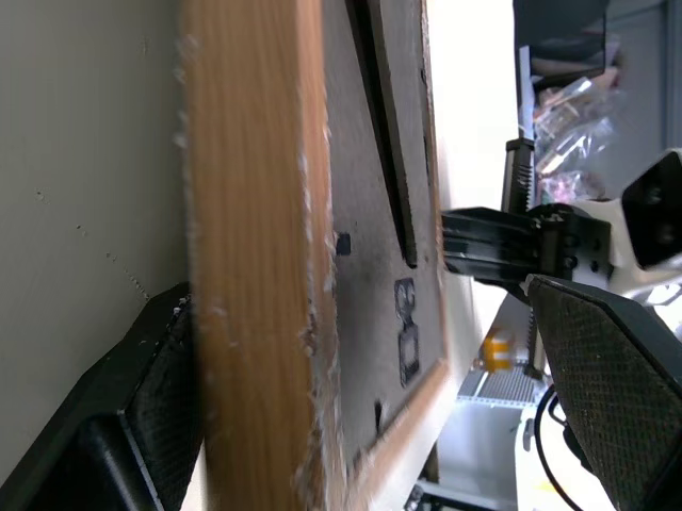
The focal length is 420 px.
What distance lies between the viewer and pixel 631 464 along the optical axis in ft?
0.210

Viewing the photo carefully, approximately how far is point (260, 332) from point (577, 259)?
0.184 m

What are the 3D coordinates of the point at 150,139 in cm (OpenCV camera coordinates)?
(-3.8, -2.3, 8.4)

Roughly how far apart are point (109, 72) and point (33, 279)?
4.0cm

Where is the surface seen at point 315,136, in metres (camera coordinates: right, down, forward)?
(-0.004, -0.019, 0.066)

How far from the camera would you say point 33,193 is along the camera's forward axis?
67 millimetres

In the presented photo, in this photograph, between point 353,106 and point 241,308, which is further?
point 353,106

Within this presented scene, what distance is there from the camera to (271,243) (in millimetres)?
62

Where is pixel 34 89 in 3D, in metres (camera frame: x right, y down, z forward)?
(-0.049, -0.027, 0.067)

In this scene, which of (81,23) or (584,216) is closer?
(81,23)

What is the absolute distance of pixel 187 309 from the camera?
0.241 feet

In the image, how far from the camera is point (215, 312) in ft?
0.210

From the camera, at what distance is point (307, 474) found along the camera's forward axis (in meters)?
0.062

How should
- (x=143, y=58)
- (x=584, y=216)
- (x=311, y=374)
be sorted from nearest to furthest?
(x=311, y=374)
(x=143, y=58)
(x=584, y=216)

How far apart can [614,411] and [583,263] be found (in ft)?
0.496

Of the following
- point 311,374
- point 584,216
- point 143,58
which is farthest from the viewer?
point 584,216

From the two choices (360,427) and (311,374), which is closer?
(311,374)

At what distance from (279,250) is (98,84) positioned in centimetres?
4.8

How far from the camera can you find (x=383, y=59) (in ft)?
0.331

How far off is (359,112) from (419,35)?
0.063 meters

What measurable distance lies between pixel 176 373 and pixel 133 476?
0.051 ft

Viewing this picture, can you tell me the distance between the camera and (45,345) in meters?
0.067

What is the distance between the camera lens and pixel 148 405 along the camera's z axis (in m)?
0.060
